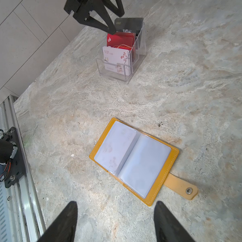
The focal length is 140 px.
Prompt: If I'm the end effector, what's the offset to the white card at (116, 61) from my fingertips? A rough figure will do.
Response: Right: 1 cm, up: 8 cm and forward: 33 cm

